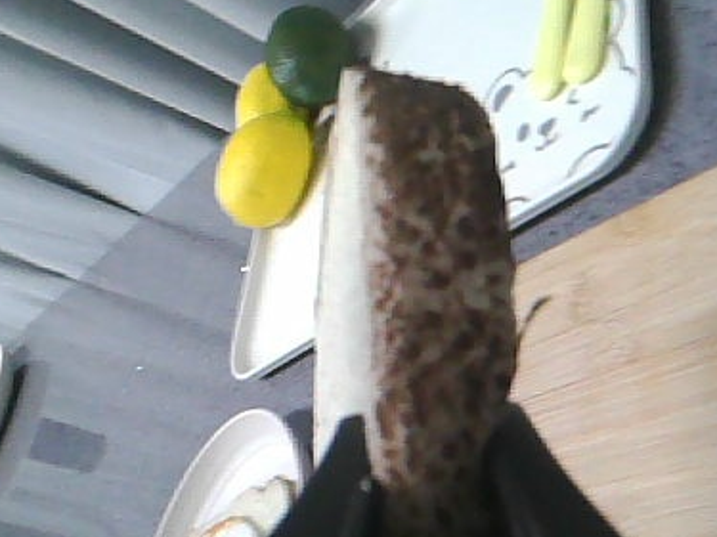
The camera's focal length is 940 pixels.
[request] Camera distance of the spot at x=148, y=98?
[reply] Roughly 93.2 centimeters
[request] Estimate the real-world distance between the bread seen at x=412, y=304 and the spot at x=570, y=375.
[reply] Roughly 26.0 centimeters
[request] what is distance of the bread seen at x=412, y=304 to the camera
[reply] Roughly 10.0 centimeters
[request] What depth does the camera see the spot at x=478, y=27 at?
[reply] Roughly 55.2 centimeters
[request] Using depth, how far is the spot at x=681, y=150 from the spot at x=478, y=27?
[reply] Roughly 21.8 centimeters
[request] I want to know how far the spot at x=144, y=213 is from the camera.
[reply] Roughly 109.0 centimeters
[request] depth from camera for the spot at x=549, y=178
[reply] Roughly 42.9 centimeters
